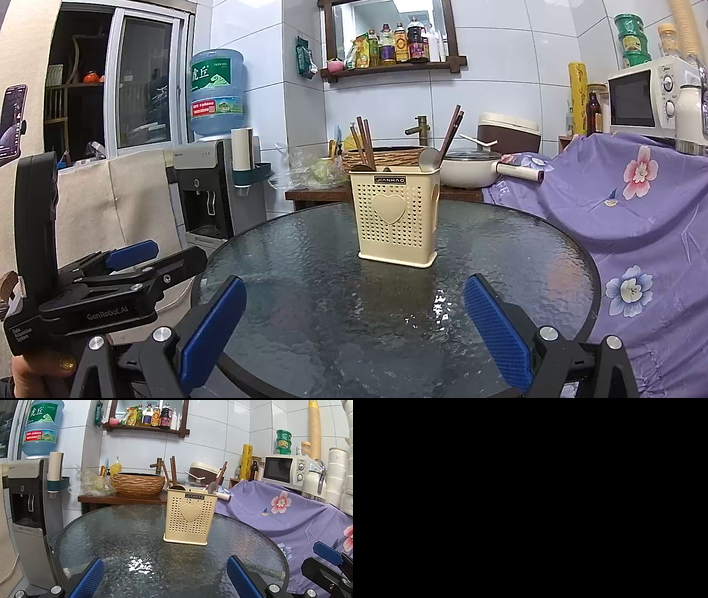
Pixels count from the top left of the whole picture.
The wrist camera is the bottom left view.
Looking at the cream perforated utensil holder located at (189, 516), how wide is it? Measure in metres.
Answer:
Roughly 0.129 metres.
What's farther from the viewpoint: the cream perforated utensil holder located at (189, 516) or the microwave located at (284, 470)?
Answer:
It would be the microwave.
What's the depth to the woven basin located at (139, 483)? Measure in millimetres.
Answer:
It's 947 millimetres away.
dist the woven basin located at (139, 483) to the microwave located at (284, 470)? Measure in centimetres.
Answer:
105.1 centimetres
